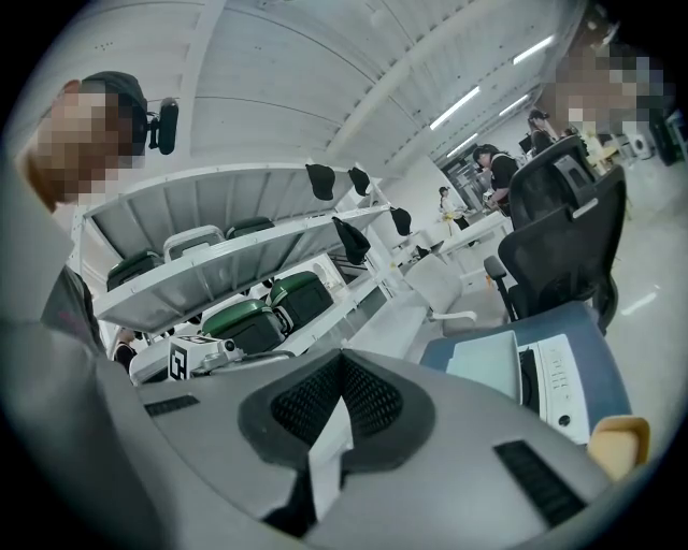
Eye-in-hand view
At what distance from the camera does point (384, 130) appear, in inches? The estimated depth of point (384, 130) from the camera is 89 in.
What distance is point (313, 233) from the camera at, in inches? The estimated depth of point (313, 233) from the camera is 36 in.
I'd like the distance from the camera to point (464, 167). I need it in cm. Looking through the camera, point (464, 167) is about 398 cm away.
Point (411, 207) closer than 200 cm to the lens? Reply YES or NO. NO.
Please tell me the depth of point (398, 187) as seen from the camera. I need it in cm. Seen from the camera, point (398, 187) lies at a depth of 432 cm.
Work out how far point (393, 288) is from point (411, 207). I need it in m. The distance from point (393, 288) to point (411, 207) is 3.51 m.
